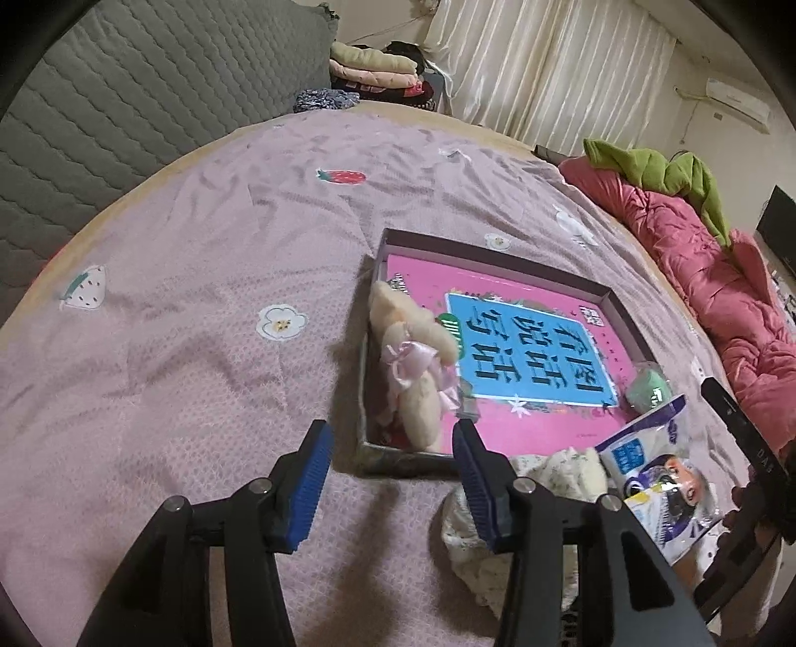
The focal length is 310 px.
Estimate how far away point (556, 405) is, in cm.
21.4
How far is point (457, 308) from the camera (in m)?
0.269
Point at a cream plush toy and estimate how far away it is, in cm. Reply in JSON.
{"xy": [418, 351], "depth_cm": 15.1}
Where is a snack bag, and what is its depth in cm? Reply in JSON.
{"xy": [642, 468], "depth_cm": 13.2}
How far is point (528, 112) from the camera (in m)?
1.834
